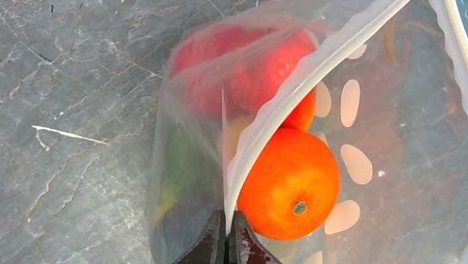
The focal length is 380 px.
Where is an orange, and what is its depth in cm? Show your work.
Location: (291, 188)
Opposite edges: (265, 236), (319, 139)
Size in pixels = sqrt((319 - 265)**2 + (236 - 139)**2) = 111 px
True size ~ 7.4 cm
Distance = focal length * true size / size in pixels = 380 * 7.4 / 111 = 25.3 cm
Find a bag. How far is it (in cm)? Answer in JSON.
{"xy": [386, 62], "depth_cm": 37.5}
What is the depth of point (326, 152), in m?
0.254
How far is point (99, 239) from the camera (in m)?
0.360
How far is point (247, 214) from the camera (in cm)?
25.0
